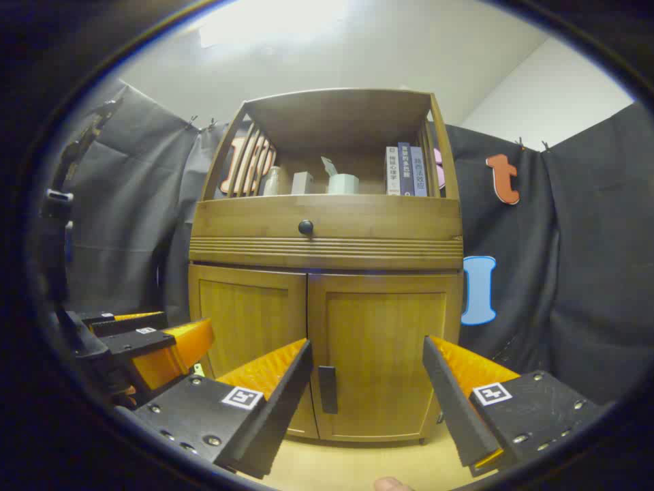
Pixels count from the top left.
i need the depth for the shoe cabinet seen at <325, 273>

0.391 meters

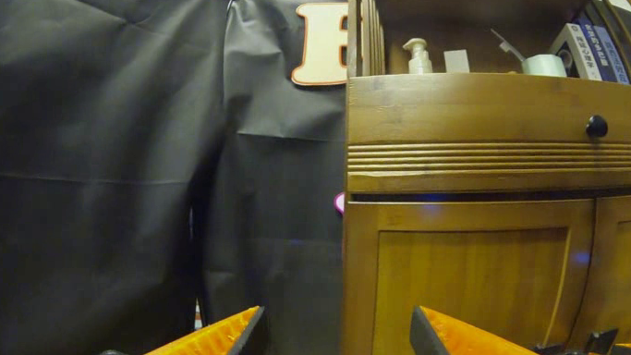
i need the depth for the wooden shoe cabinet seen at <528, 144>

0.235 meters

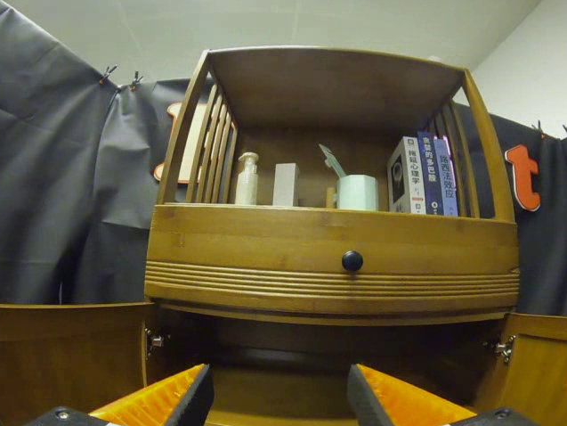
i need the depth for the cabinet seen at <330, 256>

0.345 meters

